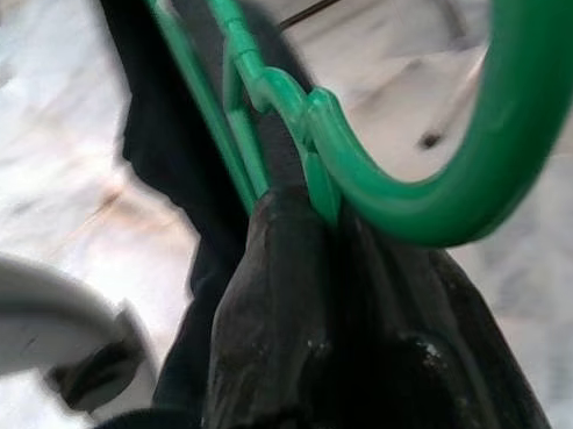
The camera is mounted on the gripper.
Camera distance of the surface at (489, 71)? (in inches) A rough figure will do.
3 inches
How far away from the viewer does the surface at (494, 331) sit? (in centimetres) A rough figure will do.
8 centimetres
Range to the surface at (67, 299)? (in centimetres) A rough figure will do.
35 centimetres
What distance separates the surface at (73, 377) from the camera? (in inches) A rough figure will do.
14 inches
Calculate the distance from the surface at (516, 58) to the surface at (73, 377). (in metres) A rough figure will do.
0.39 metres
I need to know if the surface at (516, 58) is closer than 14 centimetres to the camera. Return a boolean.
True
